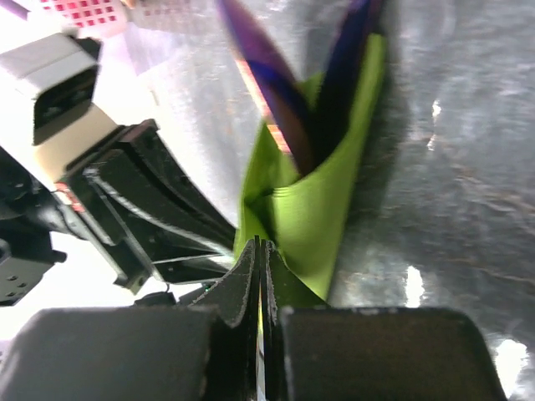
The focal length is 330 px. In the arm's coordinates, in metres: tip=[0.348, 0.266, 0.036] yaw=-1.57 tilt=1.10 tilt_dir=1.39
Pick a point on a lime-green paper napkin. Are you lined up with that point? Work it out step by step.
Lime-green paper napkin: pixel (292, 212)
Spot straight below the gripper: (309, 227)
Offset right in the image ≈ 0.022 m (measured parallel to the ground, though from here the point appears left of the landing spot)
Offset up in the image ≈ 0.038 m
Image right, in the arm's axes = (cos(yaw), sin(yaw)) = (cos(-1.57), sin(-1.57)) = (0.001, -1.000)
Image up, in the arm's axes = (-sin(yaw), cos(yaw)) = (1.000, 0.001)
Move = offset right × image right + offset up × image up = 0.022 × (0.001, -1.000) + 0.038 × (1.000, 0.001) = (0.038, -0.022) m
Target = tip + move = (0.348, 0.266) + (0.038, -0.022) = (0.386, 0.244) m
Length of the move = √(0.038² + (-0.022)²) = 0.044 m
Lined up (within 0.02 m)? 0.044 ≥ 0.02, so no
